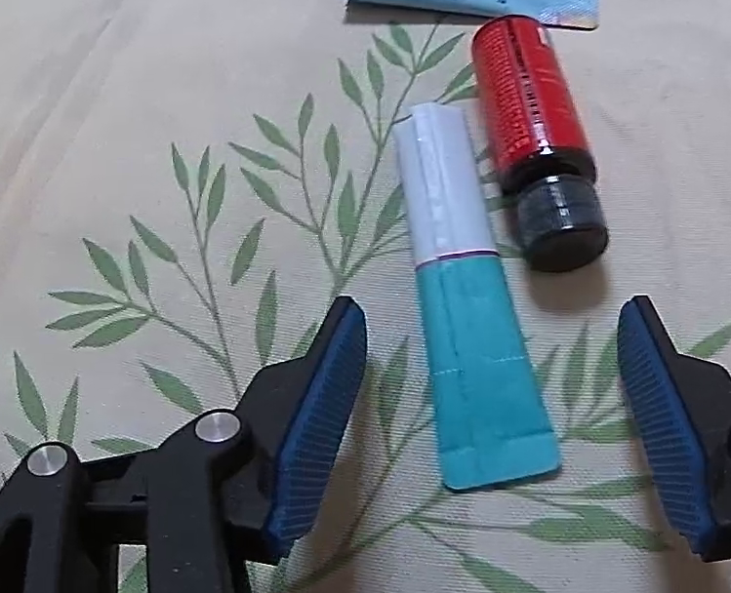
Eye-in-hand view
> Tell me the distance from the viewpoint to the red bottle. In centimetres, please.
13.1 cm, roughly.
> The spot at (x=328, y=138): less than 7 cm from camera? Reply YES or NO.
NO.
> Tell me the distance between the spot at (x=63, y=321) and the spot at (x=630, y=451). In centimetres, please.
They're about 14.4 cm apart.
